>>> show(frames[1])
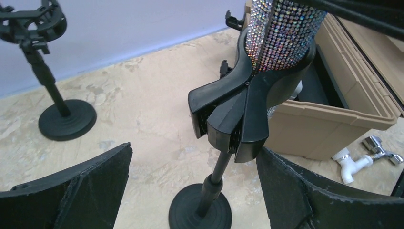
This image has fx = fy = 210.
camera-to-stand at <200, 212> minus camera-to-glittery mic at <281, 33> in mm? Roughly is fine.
222 mm
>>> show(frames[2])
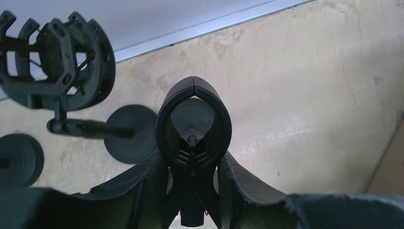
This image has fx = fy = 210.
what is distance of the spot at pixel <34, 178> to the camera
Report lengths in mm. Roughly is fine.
377 mm
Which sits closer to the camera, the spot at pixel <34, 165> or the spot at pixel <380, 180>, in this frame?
the spot at pixel <380, 180>
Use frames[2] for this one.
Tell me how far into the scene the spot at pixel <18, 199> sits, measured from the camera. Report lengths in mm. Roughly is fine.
32 mm
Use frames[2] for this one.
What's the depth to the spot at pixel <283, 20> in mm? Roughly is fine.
384 mm
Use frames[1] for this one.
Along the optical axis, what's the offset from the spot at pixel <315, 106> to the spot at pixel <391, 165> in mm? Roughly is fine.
164 mm
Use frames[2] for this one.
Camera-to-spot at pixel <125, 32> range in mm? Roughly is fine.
363 mm
